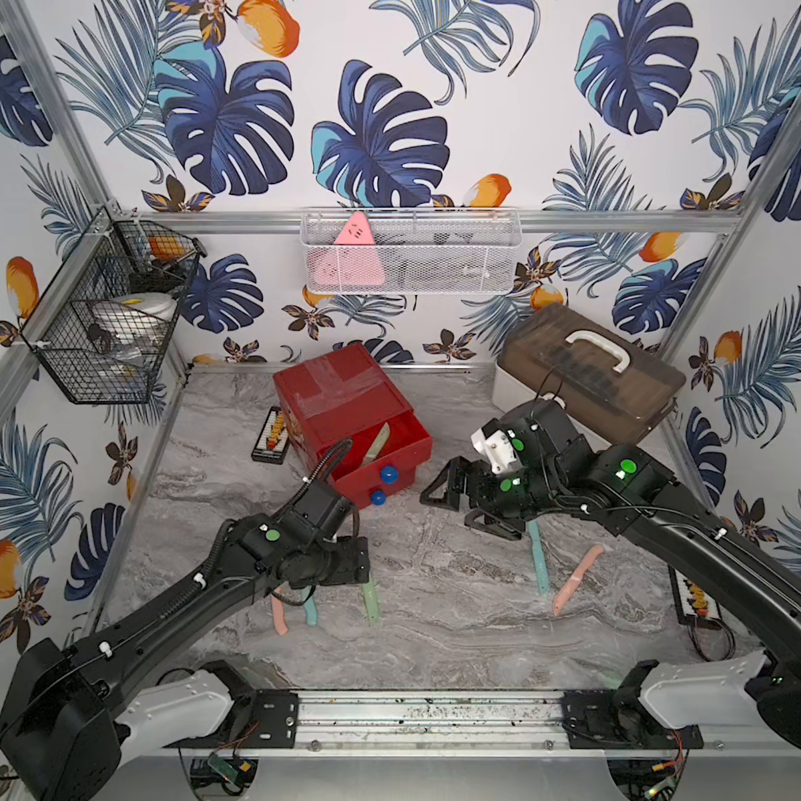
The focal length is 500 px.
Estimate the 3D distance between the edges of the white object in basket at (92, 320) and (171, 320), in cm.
12.8
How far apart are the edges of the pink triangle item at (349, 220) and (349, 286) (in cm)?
11.6
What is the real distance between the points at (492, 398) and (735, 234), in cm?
55.8
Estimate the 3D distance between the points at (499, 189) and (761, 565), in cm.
75.3
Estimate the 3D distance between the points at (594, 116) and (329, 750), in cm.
108.9
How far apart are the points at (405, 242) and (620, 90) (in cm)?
44.4
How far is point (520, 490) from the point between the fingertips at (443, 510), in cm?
14.5
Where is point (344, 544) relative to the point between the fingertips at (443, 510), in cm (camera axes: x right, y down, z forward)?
-14.1, 5.4, 2.5
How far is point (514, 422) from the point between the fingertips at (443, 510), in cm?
20.8
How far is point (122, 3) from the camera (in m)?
0.708
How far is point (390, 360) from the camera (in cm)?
128.4
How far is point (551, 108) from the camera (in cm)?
81.7
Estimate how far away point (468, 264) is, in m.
0.967
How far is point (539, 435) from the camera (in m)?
0.531
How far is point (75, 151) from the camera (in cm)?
83.6
